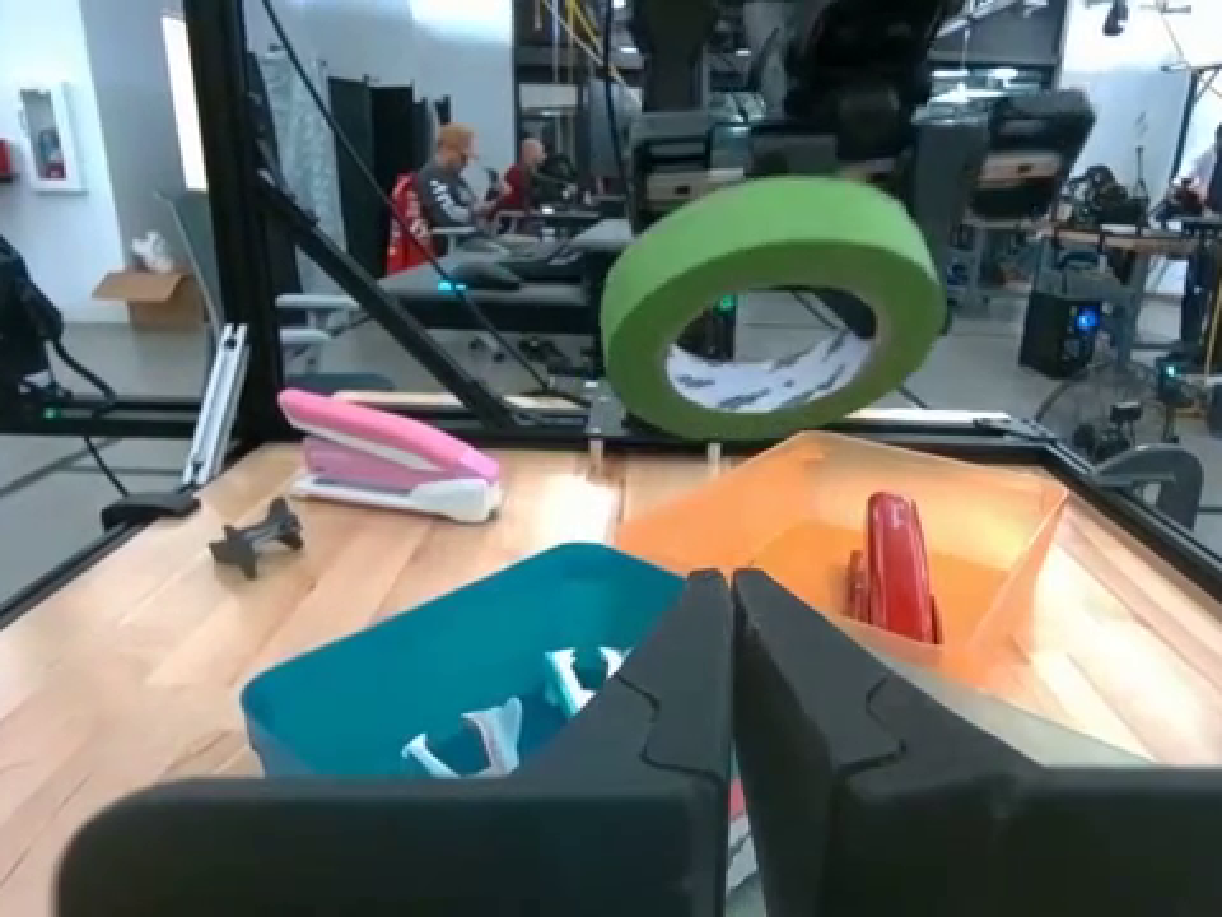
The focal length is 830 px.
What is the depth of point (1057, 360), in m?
3.761
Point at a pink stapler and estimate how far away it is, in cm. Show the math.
Location: (388, 462)
Edges: (381, 506), (395, 415)
Size in the image = √((395 − 381)² + (506 − 415)²) = 92 px
Real size ≈ 6.9 cm
Depth = focal length × real size / size in the image = 830 × 6.9 / 92 = 62.2 cm
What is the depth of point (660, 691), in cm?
7.0
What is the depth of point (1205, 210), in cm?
344.4
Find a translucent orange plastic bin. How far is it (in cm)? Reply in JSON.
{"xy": [772, 520], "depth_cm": 58.8}
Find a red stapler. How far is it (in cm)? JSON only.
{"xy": [892, 594], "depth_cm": 43.1}
